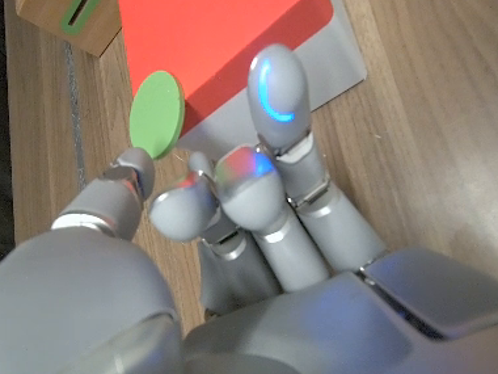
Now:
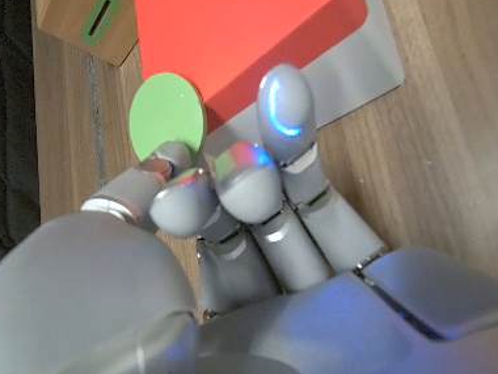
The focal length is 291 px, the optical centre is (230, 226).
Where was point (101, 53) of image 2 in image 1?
[81, 43]
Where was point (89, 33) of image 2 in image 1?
[69, 23]
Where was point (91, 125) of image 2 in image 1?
[69, 115]
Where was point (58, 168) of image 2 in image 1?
[33, 159]
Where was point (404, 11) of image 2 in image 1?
[357, 7]
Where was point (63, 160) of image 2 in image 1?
[39, 151]
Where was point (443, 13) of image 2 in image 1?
[389, 10]
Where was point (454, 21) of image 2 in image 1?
[397, 17]
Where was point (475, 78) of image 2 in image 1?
[413, 64]
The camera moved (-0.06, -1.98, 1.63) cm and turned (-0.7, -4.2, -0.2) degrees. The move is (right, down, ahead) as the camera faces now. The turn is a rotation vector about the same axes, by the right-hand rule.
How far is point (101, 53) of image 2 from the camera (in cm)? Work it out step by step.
Same point in image 1: (81, 43)
Lens distortion: small, but non-square pixels can throw off triangulation
Depth ≈ 34.6 cm
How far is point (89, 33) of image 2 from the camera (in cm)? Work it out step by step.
Same point in image 1: (69, 23)
Lens distortion: small, but non-square pixels can throw off triangulation
Depth ≈ 32.4 cm
